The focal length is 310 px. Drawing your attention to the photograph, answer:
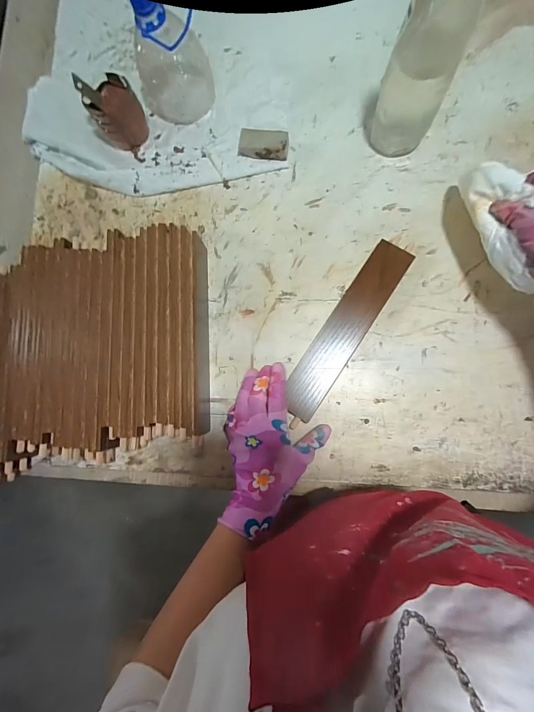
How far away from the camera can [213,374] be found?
42.2 cm

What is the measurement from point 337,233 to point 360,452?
0.976 ft

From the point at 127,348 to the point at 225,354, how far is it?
0.124 metres

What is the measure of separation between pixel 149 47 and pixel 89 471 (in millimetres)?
577

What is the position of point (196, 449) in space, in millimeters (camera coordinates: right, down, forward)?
(-93, 125, 410)

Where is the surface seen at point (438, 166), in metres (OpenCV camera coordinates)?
(0.239, -0.264, 0.431)

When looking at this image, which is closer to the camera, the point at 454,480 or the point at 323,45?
the point at 454,480

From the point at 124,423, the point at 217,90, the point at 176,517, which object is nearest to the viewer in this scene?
the point at 124,423

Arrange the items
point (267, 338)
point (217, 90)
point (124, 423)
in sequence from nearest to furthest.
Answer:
point (124, 423) < point (267, 338) < point (217, 90)

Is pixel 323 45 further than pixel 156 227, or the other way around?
pixel 323 45

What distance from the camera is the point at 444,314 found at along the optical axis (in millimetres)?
402

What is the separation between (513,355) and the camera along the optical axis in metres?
0.386

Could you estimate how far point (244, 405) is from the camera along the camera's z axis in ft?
1.225

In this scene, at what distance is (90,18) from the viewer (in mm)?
506

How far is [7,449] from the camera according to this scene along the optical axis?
39.1 centimetres

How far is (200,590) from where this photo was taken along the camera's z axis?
12.21 inches

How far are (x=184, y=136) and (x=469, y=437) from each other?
581 millimetres

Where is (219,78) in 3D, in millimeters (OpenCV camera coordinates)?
(-73, -427, 475)

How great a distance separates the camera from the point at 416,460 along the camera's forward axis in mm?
383

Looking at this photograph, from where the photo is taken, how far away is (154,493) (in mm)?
1406

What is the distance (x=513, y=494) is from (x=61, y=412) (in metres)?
0.558

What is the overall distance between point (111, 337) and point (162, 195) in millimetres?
233

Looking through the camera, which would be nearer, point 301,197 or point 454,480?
point 454,480
